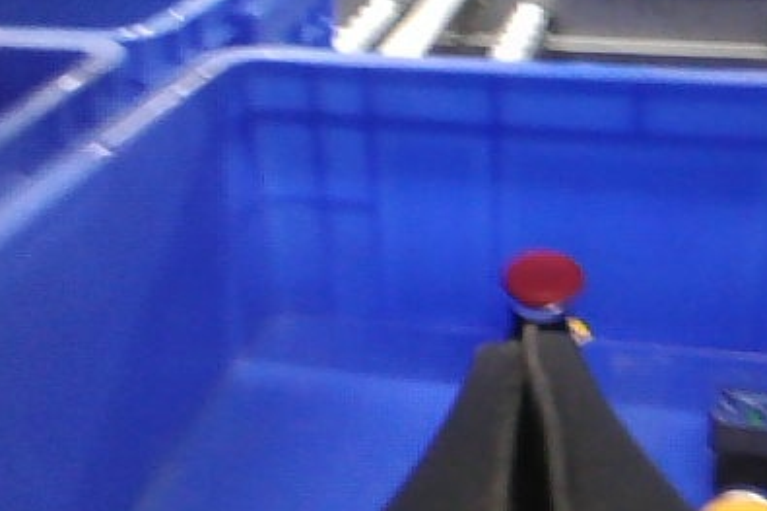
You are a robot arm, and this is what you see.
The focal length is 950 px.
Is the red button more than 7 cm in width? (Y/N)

N

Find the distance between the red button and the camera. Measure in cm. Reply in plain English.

42.5 cm, roughly.

